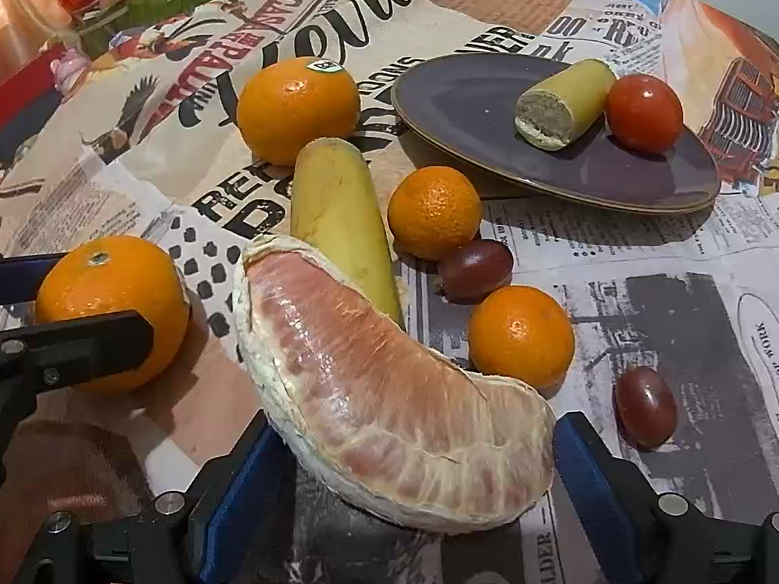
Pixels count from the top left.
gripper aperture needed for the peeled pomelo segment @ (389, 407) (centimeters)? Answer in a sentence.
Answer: The peeled pomelo segment @ (389, 407) measures 4.1 cm across.
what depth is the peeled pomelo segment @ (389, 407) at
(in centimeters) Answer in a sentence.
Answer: The distance between the lens and the peeled pomelo segment @ (389, 407) is 9.3 cm.
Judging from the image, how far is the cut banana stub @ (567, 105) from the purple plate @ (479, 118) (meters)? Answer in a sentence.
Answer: The distance of the cut banana stub @ (567, 105) from the purple plate @ (479, 118) is about 0.059 m.
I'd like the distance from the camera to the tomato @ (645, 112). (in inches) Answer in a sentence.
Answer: Relative to the camera, the tomato @ (645, 112) sits at a depth of 7.6 in.
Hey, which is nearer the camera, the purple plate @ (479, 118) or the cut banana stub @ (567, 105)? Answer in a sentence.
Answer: Looking at the purple plate @ (479, 118) and the cut banana stub @ (567, 105), what sits nearer the lens is the cut banana stub.
